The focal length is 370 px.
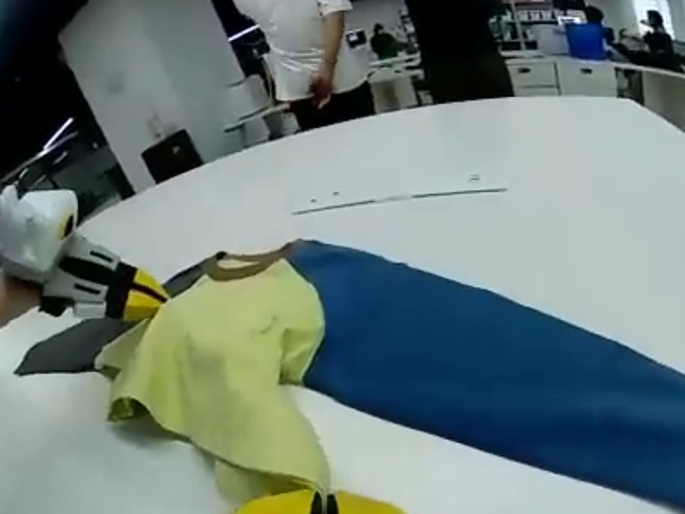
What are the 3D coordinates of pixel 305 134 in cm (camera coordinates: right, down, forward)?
(-10.9, -38.5, 108.5)

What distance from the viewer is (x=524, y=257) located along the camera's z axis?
0.29 meters

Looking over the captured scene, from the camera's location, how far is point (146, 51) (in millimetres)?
2198

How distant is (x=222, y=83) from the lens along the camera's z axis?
2814 millimetres

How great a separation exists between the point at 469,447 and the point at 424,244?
218mm

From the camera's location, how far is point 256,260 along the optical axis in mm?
424

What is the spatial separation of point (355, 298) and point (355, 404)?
0.10 metres

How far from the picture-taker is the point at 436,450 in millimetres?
175

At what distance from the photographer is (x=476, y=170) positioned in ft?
1.56

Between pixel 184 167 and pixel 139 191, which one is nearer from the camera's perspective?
pixel 184 167

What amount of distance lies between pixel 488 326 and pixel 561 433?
0.10 meters

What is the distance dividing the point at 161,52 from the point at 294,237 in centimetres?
273.2

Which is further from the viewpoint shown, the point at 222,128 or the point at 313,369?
the point at 222,128

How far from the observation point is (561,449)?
5.83 inches

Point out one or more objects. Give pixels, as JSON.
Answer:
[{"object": "garment", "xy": [263, 364]}]

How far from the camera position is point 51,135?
11.704 feet

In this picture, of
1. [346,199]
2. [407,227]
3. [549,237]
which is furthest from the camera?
[346,199]

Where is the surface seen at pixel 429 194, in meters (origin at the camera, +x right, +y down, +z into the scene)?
(0.110, -0.081, 0.449)
